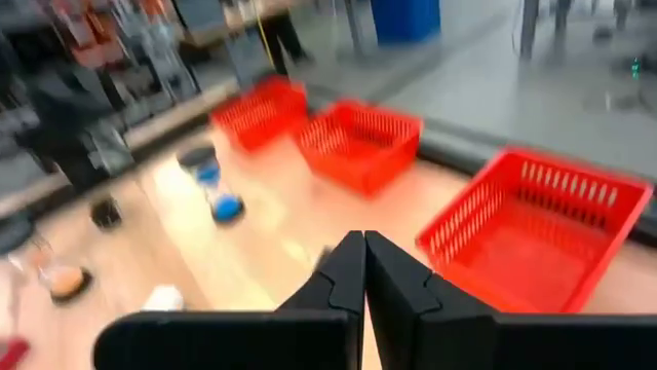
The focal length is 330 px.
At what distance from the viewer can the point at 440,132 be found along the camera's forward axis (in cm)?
183.8

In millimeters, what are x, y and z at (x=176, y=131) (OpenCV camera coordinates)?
(-314, -115, 667)

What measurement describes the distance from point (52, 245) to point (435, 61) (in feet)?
8.52

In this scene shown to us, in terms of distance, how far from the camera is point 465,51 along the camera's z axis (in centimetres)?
251.7

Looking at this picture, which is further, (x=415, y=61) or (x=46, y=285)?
(x=415, y=61)

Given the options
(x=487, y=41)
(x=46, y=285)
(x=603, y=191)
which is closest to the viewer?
(x=603, y=191)

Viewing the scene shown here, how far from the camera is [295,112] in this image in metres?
0.56

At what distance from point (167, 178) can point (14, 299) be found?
250 mm

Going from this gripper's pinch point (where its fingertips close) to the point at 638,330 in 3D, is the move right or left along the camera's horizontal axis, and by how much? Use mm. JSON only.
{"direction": "right", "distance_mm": 22}

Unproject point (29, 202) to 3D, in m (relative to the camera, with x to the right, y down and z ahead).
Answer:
(-0.530, 0.026, 0.576)

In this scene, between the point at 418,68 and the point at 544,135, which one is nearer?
the point at 544,135

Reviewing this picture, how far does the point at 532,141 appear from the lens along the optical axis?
1586 mm

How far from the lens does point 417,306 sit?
0.06 meters

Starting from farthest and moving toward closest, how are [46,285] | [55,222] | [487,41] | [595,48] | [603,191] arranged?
[487,41]
[595,48]
[55,222]
[46,285]
[603,191]

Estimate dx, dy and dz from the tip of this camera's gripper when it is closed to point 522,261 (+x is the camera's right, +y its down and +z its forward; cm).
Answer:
(15.2, 4.4, 17.3)

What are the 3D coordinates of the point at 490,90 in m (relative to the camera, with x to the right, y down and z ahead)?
(0.967, -0.593, 2.020)

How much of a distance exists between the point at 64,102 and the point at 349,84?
8.060 ft

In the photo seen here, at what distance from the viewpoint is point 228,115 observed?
0.59 m

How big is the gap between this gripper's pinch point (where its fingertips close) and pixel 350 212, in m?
0.28

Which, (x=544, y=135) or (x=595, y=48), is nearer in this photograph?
(x=544, y=135)

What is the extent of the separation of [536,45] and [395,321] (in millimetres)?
2824

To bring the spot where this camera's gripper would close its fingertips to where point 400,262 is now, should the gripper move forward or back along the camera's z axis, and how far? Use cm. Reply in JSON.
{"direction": "back", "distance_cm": 2.9}

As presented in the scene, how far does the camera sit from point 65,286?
39.4cm

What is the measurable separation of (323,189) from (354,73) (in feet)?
8.22

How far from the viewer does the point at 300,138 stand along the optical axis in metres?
0.46

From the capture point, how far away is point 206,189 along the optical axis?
419 millimetres

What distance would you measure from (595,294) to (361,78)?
257.5cm
